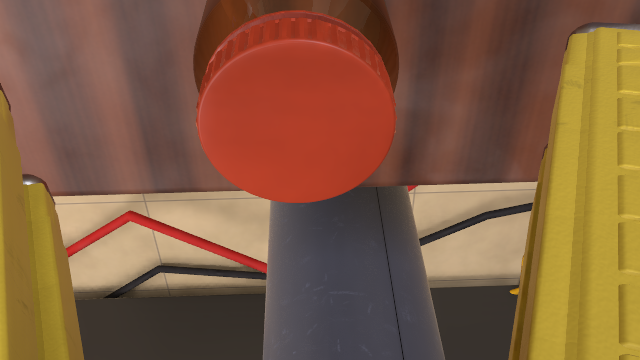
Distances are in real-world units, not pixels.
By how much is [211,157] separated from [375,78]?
0.188 ft

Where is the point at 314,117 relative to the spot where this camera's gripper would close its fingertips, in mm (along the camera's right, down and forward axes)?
(6, -6, 37)

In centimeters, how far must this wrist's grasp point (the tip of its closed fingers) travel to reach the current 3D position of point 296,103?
3.5

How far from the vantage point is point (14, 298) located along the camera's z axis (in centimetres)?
8.5

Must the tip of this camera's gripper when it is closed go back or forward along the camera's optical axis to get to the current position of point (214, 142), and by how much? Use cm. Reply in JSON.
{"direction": "forward", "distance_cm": 4.1}

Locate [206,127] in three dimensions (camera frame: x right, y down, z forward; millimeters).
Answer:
(-34, -16, 184)

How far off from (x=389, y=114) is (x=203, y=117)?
5.6 cm

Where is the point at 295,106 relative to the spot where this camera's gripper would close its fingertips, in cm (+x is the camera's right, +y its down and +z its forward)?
(0.0, -0.9, 3.4)

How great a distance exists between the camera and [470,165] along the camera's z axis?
13.91 inches

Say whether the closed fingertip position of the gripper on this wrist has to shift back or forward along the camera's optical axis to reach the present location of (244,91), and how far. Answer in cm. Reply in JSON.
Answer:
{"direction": "forward", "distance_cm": 3.0}

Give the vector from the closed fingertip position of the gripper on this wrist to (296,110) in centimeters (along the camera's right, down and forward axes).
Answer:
(0.0, -0.7, 3.5)

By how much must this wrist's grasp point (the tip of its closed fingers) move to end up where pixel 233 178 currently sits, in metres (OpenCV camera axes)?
(-0.021, 0.013, 0.051)

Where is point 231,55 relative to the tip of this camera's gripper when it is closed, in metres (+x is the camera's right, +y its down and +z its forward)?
(-0.018, -0.022, 0.027)

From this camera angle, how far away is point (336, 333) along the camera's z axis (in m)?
0.440

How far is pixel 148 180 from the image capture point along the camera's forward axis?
353 mm

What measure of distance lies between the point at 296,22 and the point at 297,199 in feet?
0.195

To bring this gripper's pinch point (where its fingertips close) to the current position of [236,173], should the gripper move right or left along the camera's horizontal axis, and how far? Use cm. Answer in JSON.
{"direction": "left", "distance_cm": 2.0}

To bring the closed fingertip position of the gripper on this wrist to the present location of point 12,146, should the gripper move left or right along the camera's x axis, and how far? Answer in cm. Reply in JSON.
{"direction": "left", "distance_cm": 5.4}

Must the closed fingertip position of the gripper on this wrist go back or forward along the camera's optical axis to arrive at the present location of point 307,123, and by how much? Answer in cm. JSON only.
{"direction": "forward", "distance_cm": 3.8}

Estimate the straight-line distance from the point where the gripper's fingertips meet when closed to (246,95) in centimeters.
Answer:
3.6
